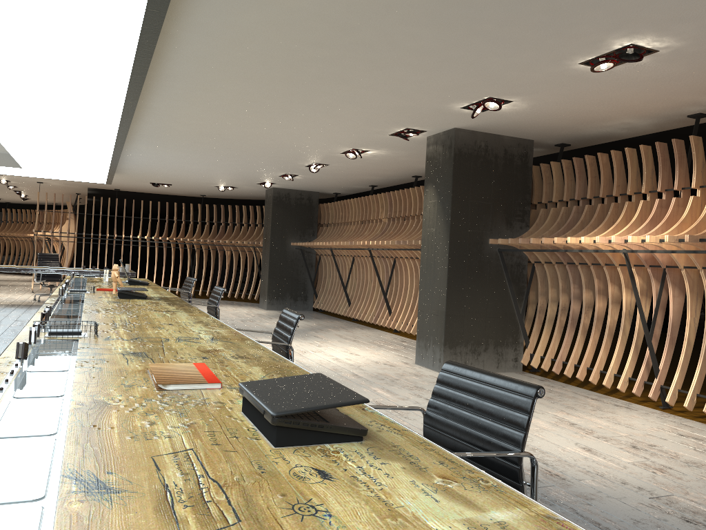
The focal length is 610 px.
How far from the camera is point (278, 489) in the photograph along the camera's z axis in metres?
1.21

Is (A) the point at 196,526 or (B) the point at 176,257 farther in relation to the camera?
(B) the point at 176,257

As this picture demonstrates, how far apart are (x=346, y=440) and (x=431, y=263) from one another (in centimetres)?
576

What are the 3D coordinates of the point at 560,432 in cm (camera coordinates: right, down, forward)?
(157, 134, 463)

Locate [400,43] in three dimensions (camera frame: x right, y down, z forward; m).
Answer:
(0.34, -1.50, 4.37)

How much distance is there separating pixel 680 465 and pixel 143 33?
4.37 meters

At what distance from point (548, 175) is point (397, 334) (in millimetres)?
4240

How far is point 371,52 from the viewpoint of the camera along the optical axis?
4587 mm

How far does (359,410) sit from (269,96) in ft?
15.3

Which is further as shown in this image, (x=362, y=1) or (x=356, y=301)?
(x=356, y=301)

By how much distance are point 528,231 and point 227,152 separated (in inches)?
187

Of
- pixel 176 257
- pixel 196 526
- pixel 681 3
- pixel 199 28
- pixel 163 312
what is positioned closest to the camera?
pixel 196 526

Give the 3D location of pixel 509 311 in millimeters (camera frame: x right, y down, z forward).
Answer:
(1848, 675, 7233)

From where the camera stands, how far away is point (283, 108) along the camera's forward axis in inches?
253

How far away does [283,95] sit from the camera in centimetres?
594

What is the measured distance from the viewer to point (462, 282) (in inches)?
274

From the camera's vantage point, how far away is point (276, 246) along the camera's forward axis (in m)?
13.9

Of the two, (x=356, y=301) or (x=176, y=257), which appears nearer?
(x=356, y=301)

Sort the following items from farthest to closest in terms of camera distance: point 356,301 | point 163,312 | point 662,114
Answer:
1. point 356,301
2. point 662,114
3. point 163,312

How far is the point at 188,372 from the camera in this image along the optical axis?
2229 mm

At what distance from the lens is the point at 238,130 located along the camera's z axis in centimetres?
769

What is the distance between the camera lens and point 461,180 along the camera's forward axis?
6.95m

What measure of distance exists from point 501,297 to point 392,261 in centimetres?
387
